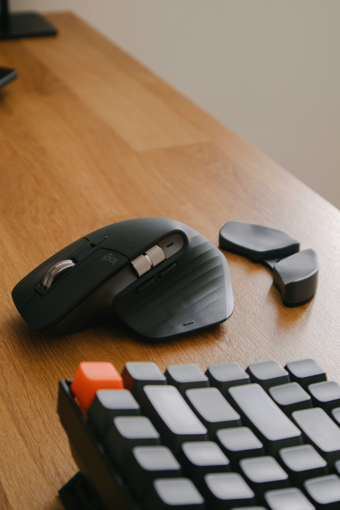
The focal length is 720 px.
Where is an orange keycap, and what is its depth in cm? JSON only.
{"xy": [94, 381], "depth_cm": 31.0}
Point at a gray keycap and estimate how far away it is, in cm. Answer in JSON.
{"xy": [264, 418], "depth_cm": 31.9}
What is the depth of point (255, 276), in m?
0.466
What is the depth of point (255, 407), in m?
0.322
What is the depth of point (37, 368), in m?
0.390
